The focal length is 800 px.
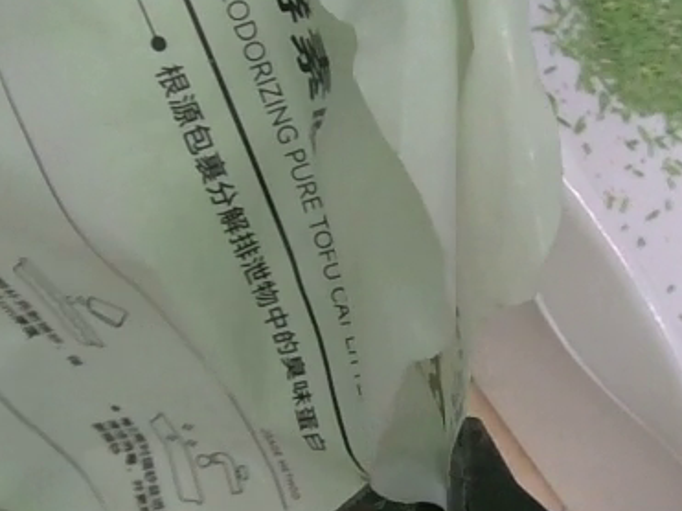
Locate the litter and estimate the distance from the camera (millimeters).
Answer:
(657,13), 425 millimeters

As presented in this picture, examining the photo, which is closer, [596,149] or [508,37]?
[508,37]

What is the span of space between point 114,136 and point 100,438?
7.4 cm

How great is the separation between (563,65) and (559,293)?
21.2 centimetres

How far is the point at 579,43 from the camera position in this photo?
0.40 meters

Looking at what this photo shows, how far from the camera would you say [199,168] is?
16.3cm

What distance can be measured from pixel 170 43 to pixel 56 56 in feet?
0.07

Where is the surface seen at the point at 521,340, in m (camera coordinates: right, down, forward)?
(0.064, 0.030, 0.276)

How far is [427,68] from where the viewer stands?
0.10m

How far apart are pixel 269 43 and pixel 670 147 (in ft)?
1.08

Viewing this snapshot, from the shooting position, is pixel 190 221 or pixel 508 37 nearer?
pixel 508 37

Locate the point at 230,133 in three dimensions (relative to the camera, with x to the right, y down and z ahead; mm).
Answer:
(-20, -23, 160)

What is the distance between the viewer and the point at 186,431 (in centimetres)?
19.2

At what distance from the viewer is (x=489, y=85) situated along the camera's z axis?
0.344 ft

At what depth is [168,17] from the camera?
0.16 m

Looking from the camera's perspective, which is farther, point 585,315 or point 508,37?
point 585,315

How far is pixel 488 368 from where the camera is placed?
0.32m

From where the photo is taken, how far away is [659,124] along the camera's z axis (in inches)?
16.43
